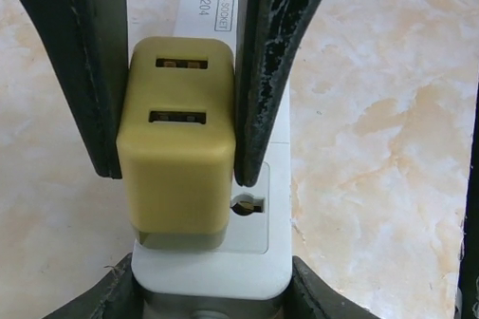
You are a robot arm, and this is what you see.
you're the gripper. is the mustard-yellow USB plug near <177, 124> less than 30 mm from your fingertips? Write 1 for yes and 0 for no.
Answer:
0
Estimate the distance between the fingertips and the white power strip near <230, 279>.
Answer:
~31 mm.
